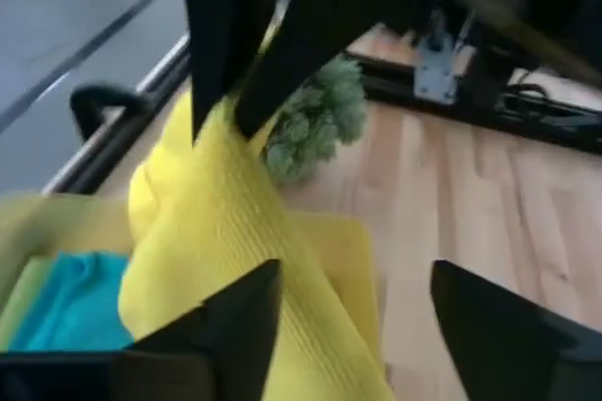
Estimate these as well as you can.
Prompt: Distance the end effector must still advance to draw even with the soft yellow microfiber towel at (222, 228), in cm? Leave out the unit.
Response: 1.2

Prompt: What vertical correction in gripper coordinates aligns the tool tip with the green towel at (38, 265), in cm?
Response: down: 6.7

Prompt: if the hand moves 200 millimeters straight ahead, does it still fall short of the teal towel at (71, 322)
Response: no

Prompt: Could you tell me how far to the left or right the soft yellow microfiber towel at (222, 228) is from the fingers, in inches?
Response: left: 1.7

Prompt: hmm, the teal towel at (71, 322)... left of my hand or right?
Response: left

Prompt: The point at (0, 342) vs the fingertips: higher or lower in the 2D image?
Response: lower

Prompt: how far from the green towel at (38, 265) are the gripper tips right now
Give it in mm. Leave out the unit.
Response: 253

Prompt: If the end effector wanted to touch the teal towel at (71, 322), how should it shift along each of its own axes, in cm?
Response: left: 16.7, then down: 8.8, then forward: 9.4

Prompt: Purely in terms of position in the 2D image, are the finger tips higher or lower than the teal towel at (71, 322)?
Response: higher

